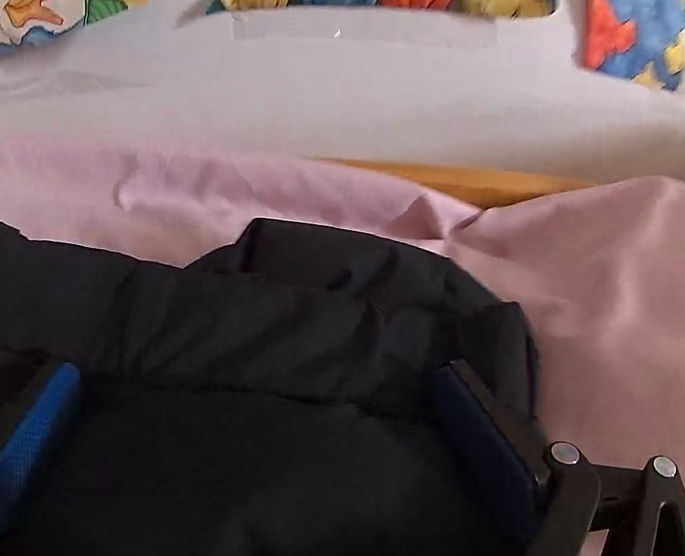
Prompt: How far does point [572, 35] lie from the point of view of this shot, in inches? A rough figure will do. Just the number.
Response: 8

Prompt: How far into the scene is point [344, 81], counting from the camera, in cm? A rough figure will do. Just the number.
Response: 25

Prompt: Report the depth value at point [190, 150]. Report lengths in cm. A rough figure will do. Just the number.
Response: 22

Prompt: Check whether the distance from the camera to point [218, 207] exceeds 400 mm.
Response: nope

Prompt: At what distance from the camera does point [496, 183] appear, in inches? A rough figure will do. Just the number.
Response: 9

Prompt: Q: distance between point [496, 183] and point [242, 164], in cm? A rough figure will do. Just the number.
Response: 14

